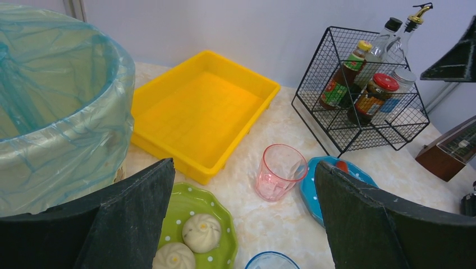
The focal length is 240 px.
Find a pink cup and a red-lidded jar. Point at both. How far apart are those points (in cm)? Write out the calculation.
Pink cup: at (283, 165), depth ~ 47.8 cm
Red-lidded jar: at (382, 86), depth ~ 57.9 cm
Difference in the image plane ~ 31.2 cm
Depth difference = 57.9 - 47.8 = 10.1 cm
Straight-line distance = sqrt(difference in the image plane**2 + depth difference**2) = sqrt(31.2**2 + 10.1**2) = 32.8 cm
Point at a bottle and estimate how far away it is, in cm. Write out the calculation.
Pixel: (346, 74)
Opposite edges: (324, 107), (367, 42)
Apparent span = sqrt((367 - 324)**2 + (107 - 42)**2) = 78 px
Physical span ~ 19.3 cm
Depth = focal length * physical span / apparent span = 240 * 19.3 / 78 = 59.4 cm
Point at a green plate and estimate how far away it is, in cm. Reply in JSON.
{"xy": [193, 201], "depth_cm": 41.9}
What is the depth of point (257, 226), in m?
0.428
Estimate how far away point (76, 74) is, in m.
0.330
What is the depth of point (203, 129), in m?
0.559
